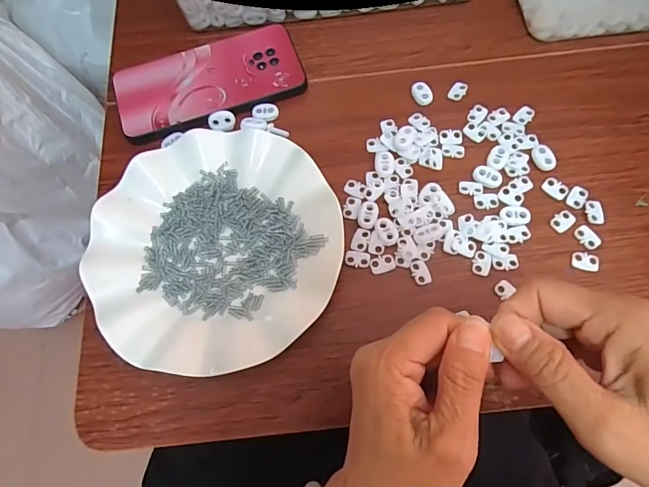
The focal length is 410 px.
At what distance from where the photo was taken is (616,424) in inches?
6.59

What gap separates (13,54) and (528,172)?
0.65 metres

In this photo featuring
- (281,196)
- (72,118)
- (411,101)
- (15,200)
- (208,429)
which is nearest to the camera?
(208,429)

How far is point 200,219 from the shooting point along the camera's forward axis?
0.32 metres

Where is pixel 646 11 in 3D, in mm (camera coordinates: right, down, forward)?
(288, -207, 370)

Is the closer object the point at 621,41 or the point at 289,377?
the point at 289,377

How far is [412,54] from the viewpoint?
382mm

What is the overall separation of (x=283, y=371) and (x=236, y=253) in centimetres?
9.4

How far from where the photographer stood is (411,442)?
0.19m

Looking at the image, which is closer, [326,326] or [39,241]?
[326,326]

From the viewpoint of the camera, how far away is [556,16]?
1.219 feet

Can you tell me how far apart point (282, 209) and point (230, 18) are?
0.21 m

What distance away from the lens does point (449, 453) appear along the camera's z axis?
182mm

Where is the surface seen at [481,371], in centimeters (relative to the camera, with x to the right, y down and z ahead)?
(7.4, 6.0, 19.5)

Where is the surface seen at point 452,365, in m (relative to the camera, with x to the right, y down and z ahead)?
(0.061, 0.058, 0.197)

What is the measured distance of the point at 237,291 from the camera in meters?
0.31

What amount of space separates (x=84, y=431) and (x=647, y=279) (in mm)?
414

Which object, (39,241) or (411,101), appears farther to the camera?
(39,241)

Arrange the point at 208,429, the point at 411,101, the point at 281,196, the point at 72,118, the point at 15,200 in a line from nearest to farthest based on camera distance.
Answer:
the point at 208,429 → the point at 281,196 → the point at 411,101 → the point at 15,200 → the point at 72,118

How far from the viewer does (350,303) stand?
309 mm

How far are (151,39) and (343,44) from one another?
0.621 ft

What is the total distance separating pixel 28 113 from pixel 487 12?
1.843 ft

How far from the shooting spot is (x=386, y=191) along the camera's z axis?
0.33 meters
